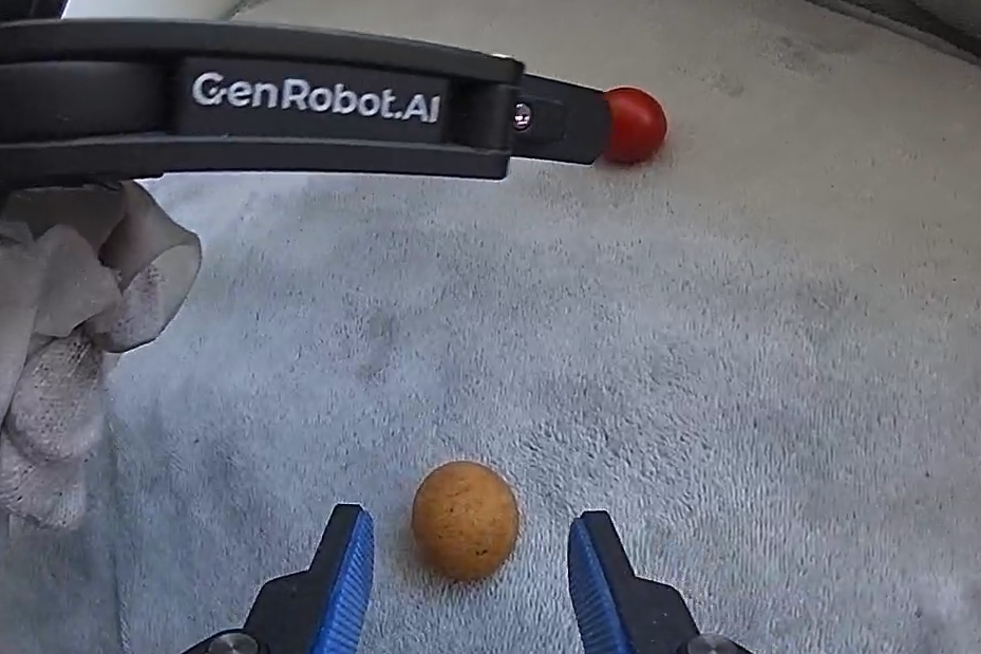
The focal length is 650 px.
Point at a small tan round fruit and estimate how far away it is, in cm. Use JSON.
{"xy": [466, 520], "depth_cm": 14.2}
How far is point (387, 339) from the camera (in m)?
0.194
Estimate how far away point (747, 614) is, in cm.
13.0
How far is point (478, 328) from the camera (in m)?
0.186
